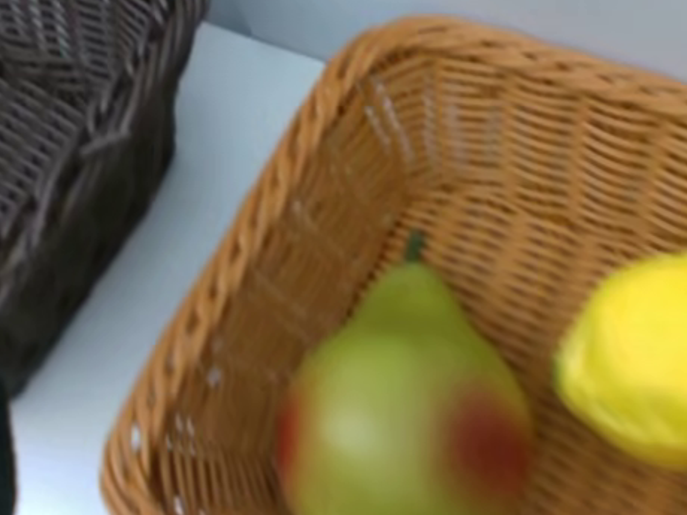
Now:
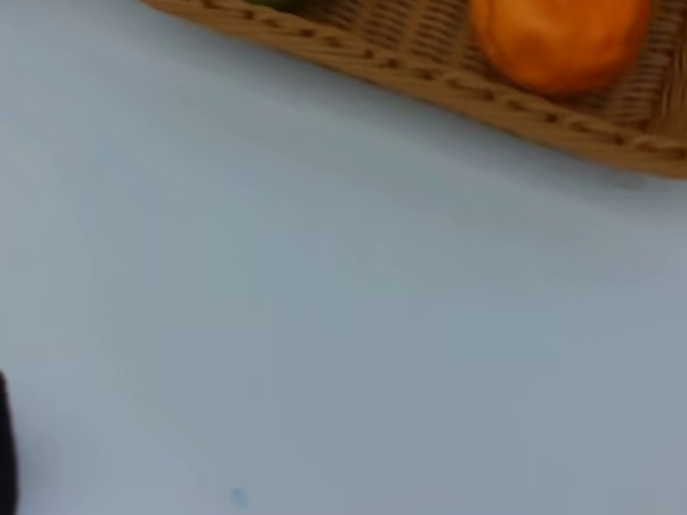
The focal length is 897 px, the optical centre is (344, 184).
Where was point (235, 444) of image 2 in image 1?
out of view
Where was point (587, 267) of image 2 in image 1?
out of view
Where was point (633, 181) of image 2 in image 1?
out of view
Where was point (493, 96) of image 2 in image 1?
out of view
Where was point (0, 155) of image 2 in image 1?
out of view
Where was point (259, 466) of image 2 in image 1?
out of view
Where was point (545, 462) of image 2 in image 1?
out of view
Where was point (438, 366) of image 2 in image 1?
out of view
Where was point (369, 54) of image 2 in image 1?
out of view
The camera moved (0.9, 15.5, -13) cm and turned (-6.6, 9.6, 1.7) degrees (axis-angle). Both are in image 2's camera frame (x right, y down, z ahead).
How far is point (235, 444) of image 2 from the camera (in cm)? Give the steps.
Match in image 1: out of view, so can't triangulate
Depth ≈ 35.8 cm
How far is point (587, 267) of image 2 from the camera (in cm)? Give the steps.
Match in image 1: out of view, so can't triangulate
Depth ≈ 39.3 cm
